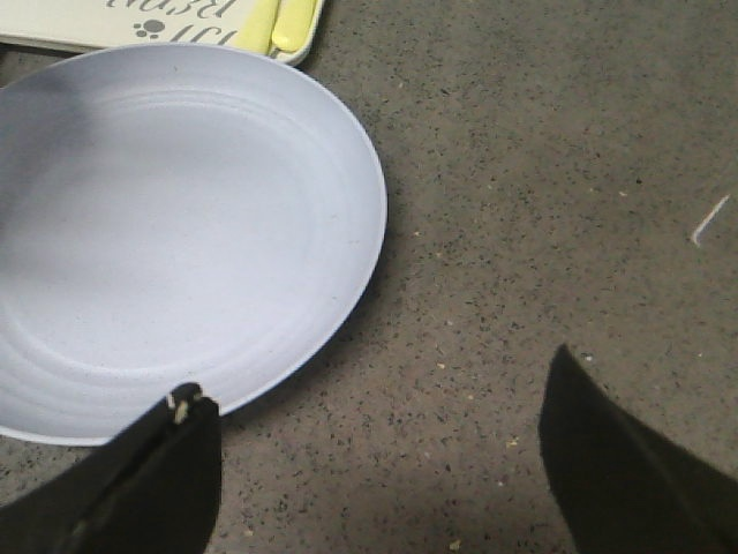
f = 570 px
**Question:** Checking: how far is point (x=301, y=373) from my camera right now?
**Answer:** Point (x=301, y=373) sits about 0.254 m away.

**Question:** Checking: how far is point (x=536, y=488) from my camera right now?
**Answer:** Point (x=536, y=488) sits about 0.231 m away.

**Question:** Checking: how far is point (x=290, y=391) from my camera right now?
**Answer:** Point (x=290, y=391) sits about 0.249 m away.

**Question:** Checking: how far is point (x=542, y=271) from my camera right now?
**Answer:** Point (x=542, y=271) sits about 0.287 m away.

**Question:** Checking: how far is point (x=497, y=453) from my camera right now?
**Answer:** Point (x=497, y=453) sits about 0.238 m away.

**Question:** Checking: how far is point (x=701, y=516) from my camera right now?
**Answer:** Point (x=701, y=516) sits about 0.066 m away.

